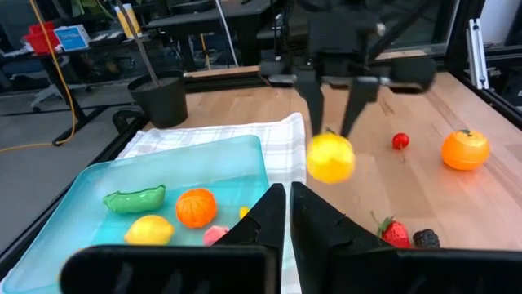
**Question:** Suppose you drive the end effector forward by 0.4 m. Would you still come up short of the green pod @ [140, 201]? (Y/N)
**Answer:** N

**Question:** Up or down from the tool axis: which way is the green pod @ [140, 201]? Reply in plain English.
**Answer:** In the end effector's frame, the vertical direction toward the green pod @ [140, 201] is down.

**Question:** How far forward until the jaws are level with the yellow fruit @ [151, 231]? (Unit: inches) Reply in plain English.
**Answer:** The along-axis distance from the fingertips to the yellow fruit @ [151, 231] works out to 6 in.

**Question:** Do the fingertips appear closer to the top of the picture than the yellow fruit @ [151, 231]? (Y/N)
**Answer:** Y.

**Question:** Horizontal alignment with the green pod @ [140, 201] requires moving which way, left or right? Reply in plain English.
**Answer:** Relative to my fingers, the green pod @ [140, 201] is on my left.

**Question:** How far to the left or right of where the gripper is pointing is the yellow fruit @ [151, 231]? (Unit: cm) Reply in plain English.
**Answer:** Lining my fingers up with the yellow fruit @ [151, 231] takes a sideways move of 14 cm to the left.

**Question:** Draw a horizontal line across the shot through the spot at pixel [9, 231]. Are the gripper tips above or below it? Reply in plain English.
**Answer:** In the shot, the gripper tips are above the spot at pixel [9, 231].

